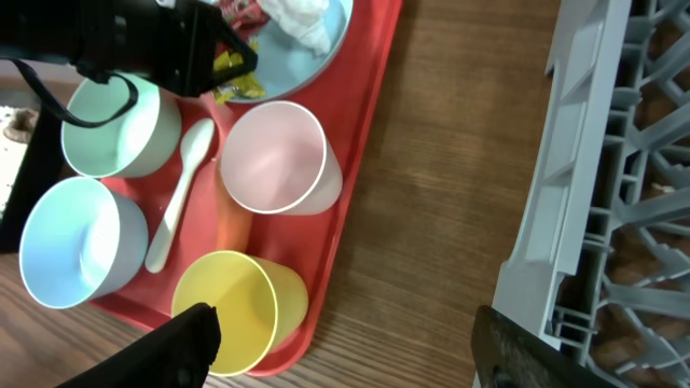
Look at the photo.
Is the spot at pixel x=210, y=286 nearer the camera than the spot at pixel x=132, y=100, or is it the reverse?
The spot at pixel x=210, y=286
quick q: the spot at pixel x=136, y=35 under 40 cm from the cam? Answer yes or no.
Yes
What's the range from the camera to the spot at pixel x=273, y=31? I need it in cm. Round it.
34 cm
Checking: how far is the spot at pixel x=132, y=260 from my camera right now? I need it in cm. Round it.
32 cm
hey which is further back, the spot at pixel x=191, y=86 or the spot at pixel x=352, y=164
The spot at pixel x=352, y=164
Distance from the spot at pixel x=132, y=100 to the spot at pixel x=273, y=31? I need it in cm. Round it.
16 cm
